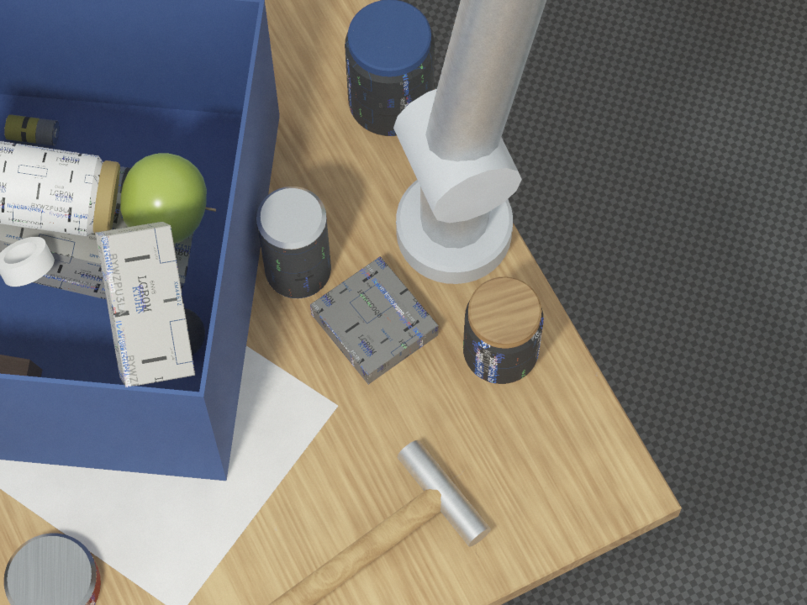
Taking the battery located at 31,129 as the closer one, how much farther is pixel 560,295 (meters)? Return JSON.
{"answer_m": 0.66}
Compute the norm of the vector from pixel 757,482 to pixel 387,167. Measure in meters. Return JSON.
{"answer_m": 0.81}
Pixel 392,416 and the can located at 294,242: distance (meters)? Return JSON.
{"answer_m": 0.20}
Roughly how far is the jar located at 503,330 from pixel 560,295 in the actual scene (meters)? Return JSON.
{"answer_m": 0.85}
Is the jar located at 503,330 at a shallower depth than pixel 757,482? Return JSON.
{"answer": true}
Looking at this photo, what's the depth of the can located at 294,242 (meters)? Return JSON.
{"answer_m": 1.82}
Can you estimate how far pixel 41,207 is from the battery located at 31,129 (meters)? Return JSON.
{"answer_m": 0.26}
